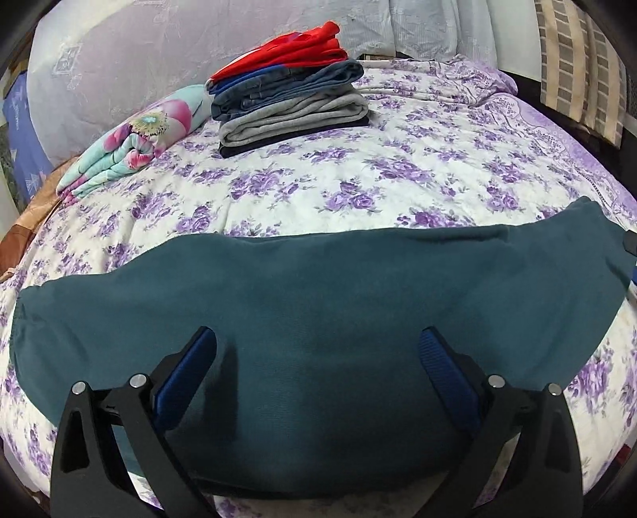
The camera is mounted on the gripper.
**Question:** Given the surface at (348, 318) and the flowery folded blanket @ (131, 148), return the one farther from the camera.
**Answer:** The flowery folded blanket @ (131, 148)

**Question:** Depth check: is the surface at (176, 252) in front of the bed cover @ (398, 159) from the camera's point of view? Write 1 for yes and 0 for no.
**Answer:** 1

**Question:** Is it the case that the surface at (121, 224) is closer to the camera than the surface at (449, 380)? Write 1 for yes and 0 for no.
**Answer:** 0

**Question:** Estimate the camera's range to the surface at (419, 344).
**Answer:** 10 cm

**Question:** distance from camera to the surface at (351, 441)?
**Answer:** 8 cm

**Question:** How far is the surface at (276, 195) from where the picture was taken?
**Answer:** 23 cm

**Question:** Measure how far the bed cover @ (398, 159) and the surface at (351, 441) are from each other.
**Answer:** 27 cm

